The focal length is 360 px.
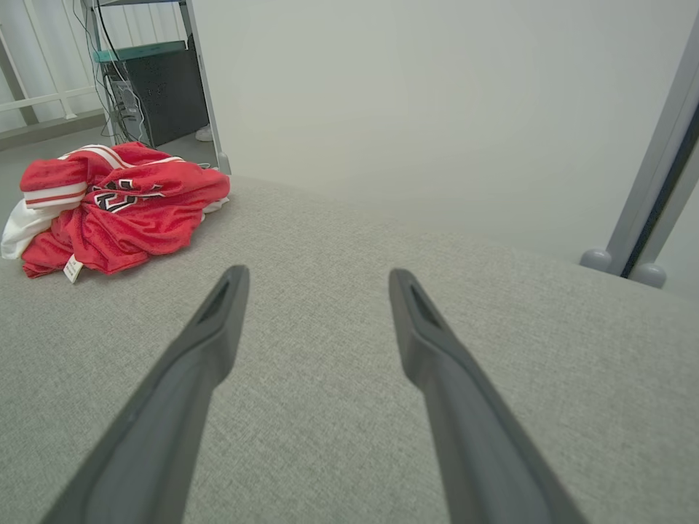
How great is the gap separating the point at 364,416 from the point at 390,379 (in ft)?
0.099

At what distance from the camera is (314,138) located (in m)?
0.816

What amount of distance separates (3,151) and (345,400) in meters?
3.256

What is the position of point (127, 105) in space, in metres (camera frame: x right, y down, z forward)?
(-1.170, -0.828, 1.758)

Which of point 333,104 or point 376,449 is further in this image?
point 333,104

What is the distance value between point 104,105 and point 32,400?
7.115 feet

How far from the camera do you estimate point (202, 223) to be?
1.343ft

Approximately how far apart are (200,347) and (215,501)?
0.141 metres

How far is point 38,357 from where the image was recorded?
24.5cm

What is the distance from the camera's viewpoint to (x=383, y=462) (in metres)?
0.180

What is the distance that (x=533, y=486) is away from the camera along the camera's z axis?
0.181ft

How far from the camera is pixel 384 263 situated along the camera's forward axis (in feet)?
1.091

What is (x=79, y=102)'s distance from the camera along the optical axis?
95.65 inches

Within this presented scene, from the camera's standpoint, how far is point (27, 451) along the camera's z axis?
191mm

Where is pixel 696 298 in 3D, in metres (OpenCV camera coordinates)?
(0.496, 0.052, 0.520)

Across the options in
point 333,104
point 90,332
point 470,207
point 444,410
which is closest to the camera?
point 444,410

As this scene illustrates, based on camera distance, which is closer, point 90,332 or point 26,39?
point 90,332

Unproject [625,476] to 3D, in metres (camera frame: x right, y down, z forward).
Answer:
(0.134, 0.104, 0.174)

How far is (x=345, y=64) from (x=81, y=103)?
2.781 metres

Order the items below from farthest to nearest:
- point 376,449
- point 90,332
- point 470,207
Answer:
point 470,207, point 90,332, point 376,449

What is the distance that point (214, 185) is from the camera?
15.74 inches

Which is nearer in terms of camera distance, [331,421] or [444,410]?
[444,410]

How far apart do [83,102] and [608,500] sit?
337.8 centimetres
